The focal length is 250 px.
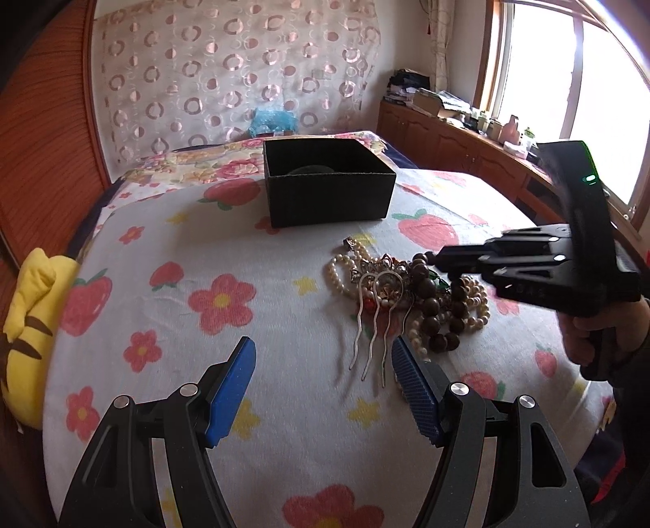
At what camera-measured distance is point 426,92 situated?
4.444 feet

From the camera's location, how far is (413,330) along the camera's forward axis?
16.5cm

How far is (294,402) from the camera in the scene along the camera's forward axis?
134mm

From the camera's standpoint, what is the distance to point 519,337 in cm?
17.2

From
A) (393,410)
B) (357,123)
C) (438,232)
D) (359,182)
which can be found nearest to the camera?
(393,410)

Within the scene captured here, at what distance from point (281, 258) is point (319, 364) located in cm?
10.4

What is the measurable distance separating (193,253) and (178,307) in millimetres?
63

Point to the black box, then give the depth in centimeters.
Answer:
(329, 191), 22.9 centimeters

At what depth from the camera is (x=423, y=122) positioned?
4.941 feet

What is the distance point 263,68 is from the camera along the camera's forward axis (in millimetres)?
1400

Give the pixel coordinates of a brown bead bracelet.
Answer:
[437, 301]

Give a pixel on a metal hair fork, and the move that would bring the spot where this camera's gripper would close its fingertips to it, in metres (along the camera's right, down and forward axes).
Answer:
(375, 326), offset (0.037, 0.002, 0.044)

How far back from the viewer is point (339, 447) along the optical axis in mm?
117

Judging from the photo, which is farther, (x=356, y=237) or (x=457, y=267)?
(x=356, y=237)

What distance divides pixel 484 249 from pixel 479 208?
8.27 inches

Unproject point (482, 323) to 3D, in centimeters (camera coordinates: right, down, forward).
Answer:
(13.2, 4.0, 17.7)

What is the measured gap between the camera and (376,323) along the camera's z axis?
17.8 centimetres

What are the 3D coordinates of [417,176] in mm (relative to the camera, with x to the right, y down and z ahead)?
(156, -169, 380)

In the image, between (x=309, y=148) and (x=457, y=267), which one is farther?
(x=309, y=148)

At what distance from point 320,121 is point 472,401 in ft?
7.388
